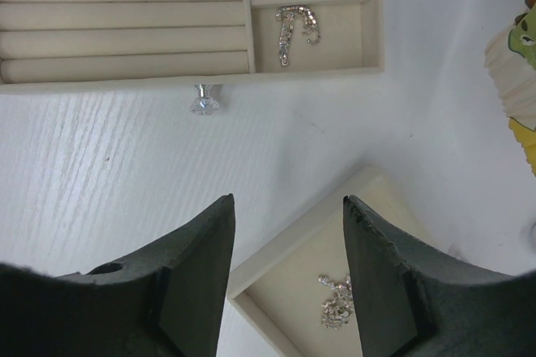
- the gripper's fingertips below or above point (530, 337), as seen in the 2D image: above
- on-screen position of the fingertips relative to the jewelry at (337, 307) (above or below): above
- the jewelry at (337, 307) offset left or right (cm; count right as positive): +3.7
